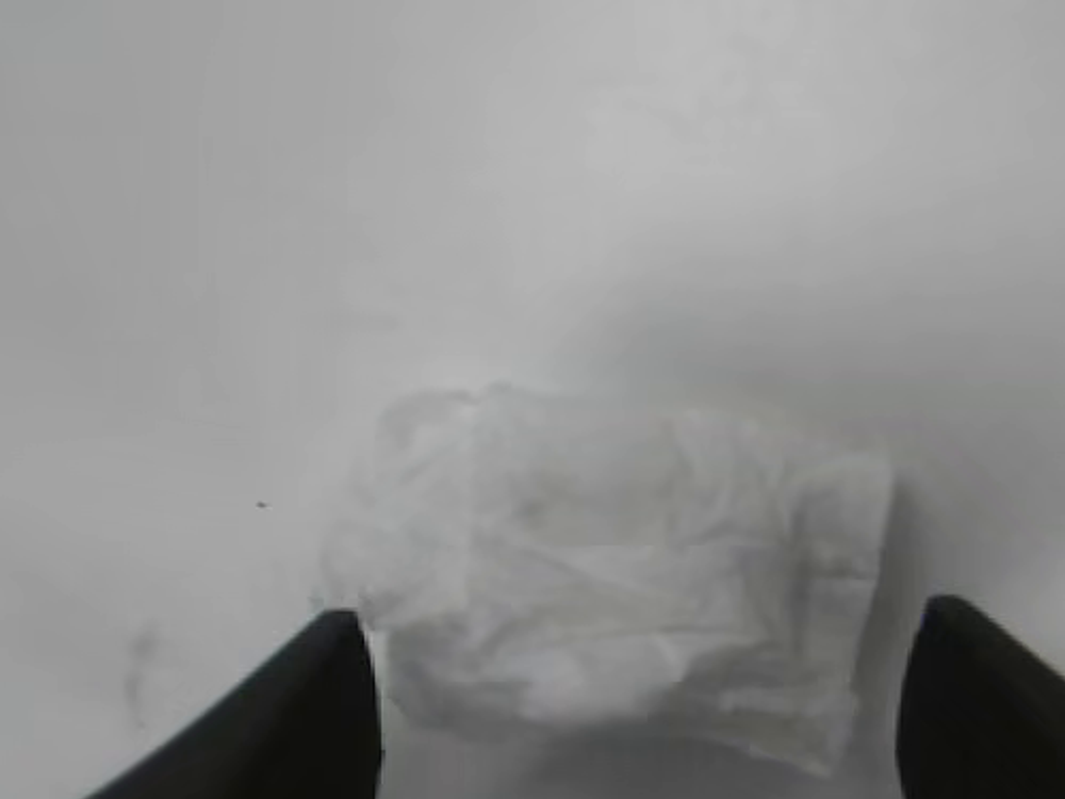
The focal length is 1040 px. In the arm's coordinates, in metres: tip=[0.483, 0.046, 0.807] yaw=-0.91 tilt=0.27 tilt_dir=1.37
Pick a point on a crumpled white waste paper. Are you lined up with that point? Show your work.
Crumpled white waste paper: at (618, 563)
Where the gripper would land: (650, 669)
Error right in the picture ~ -0.005 m
Error up in the picture ~ 0.011 m
Picture right, in the arm's axes = (cos(yaw), sin(yaw)) = (cos(-0.91), sin(-0.91)) = (0.614, -0.790)
Picture up, in the arm's axes = (-sin(yaw), cos(yaw)) = (0.790, 0.614)
Move = error right * picture right + error up * picture up = -0.005 * (0.614, -0.790) + 0.011 * (0.790, 0.614) = (0.006, 0.011) m
New position = tip + move = (0.483, 0.046) + (0.006, 0.011) = (0.489, 0.057) m
Length of the move = sqrt(0.006**2 + 0.011**2) = 0.013 m
Lined up (within 0.02 m)? 0.013 < 0.02, so yes
